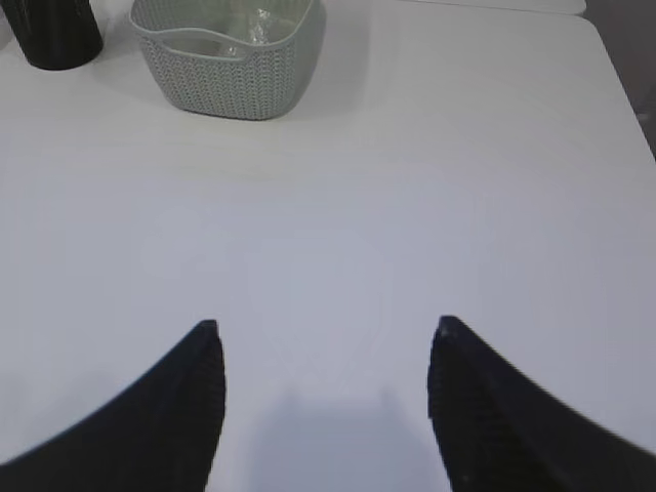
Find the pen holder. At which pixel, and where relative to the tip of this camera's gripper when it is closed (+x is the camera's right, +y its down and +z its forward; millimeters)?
(53, 31), offset (-268, -216, 373)

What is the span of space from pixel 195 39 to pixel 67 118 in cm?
15.7

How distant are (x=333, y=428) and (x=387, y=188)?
0.211 m

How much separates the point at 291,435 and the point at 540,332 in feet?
0.623

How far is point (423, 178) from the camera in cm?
45.2

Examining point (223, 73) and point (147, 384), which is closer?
point (147, 384)

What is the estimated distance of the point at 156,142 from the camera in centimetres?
46.7

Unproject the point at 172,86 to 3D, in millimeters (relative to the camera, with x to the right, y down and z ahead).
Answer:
(-145, -129, 464)

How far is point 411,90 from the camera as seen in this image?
0.529 m

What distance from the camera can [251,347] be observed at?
34.9 cm

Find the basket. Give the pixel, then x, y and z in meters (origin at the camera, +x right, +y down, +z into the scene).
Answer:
[231,77], at (-0.086, -0.130, 0.439)

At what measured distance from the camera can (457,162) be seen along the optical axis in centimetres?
46.6

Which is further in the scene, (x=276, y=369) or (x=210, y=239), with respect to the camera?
(x=210, y=239)

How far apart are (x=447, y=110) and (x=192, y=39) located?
0.831 ft

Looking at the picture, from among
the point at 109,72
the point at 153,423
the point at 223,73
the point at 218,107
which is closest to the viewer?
the point at 153,423

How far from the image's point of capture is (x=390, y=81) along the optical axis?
537 millimetres

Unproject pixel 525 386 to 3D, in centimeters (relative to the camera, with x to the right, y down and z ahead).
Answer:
(3.3, 2.7, 8.6)

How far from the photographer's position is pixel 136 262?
1.270ft

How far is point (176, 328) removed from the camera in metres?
0.356
